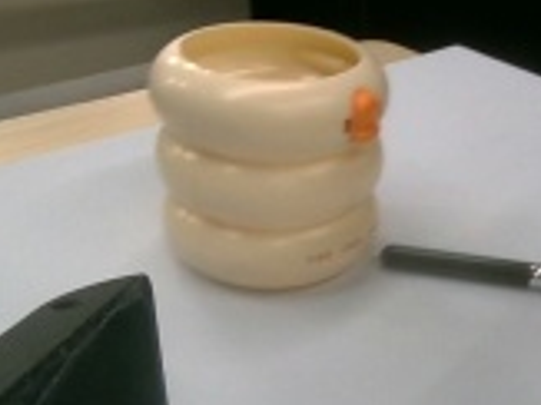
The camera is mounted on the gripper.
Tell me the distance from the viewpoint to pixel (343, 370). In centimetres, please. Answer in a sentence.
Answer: It's about 29.2 centimetres away.
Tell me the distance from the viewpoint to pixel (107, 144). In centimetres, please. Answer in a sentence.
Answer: It's about 46.9 centimetres away.
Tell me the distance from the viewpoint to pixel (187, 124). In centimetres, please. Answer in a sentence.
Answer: It's about 30.7 centimetres away.
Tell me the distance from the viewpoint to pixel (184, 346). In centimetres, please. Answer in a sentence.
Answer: It's about 30.7 centimetres away.
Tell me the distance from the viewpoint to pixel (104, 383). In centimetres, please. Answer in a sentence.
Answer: It's about 7.7 centimetres away.
